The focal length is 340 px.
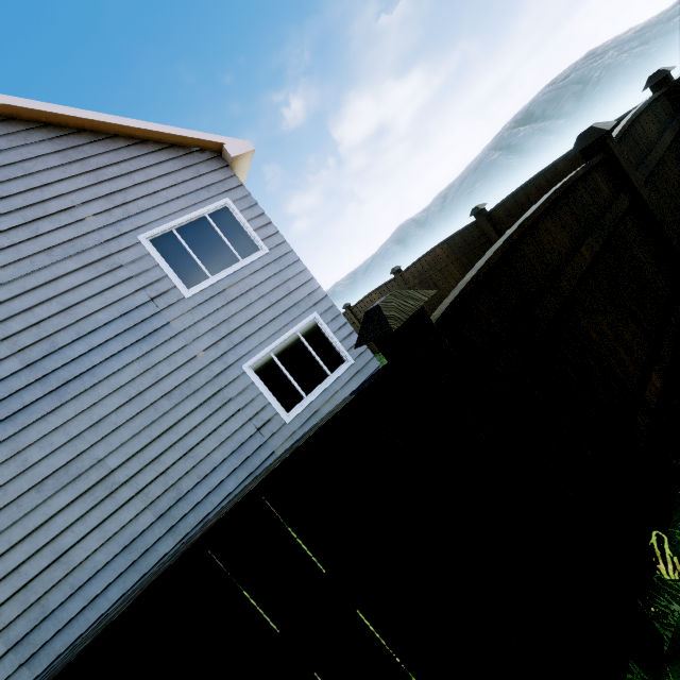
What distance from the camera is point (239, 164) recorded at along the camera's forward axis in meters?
7.54

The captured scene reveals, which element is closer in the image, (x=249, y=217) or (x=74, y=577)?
(x=74, y=577)

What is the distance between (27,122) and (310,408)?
706 centimetres

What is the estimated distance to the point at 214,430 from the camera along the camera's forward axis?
595 centimetres

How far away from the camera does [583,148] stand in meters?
3.15

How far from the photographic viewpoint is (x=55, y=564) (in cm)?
466

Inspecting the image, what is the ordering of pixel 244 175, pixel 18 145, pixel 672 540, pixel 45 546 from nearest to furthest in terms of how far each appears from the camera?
pixel 672 540
pixel 45 546
pixel 18 145
pixel 244 175

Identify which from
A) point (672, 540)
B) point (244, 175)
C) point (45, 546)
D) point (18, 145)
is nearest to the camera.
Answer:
point (672, 540)

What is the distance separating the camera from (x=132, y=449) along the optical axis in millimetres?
5352

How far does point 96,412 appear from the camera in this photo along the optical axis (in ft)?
17.3

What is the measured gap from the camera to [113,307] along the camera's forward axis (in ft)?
18.8

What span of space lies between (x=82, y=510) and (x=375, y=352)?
983cm

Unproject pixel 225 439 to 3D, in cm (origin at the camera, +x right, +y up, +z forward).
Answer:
(-201, -175, 600)

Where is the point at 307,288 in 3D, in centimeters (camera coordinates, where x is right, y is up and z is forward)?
(-71, 113, 746)

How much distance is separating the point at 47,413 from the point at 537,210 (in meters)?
6.57

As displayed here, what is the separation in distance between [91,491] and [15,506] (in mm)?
852

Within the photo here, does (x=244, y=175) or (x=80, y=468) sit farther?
(x=244, y=175)

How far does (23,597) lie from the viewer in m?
4.45

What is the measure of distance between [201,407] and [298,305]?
278 centimetres

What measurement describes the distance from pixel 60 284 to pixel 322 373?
475cm

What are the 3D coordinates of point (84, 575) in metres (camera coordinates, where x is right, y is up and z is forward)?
(-3.58, -3.29, 4.76)

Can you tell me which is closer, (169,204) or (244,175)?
(169,204)

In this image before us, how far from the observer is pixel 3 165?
18.1 feet
